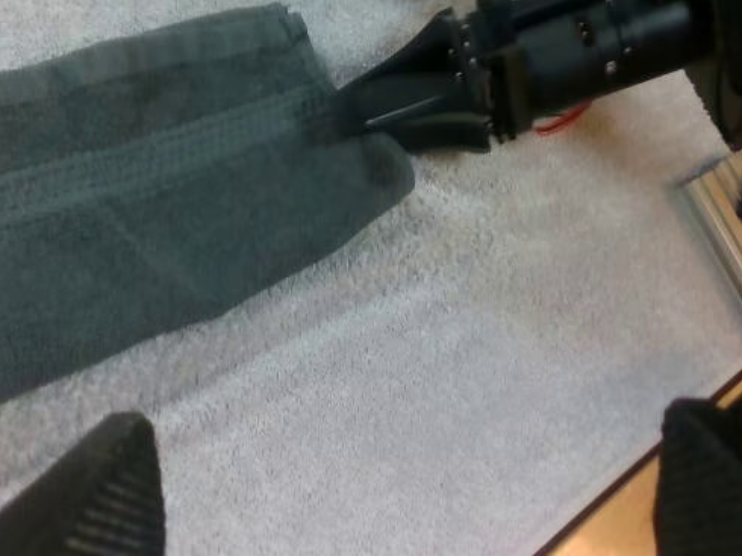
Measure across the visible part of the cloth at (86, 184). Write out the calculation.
True size ≈ 13.4 cm
Opposite edges: (37, 65), (149, 337)
Size in the image = √((149 − 37)² + (337 − 65)²) = 294 px
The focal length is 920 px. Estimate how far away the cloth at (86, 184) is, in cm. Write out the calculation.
Depth = focal length × true size ÷ size in the image = 920 × 13.4 ÷ 294 = 41.9 cm
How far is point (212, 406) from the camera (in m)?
0.411
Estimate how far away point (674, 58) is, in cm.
40.8
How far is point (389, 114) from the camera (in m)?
0.441
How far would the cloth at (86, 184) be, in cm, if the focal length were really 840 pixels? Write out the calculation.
Depth = focal length × true size ÷ size in the image = 840 × 13.4 ÷ 294 = 38.3 cm
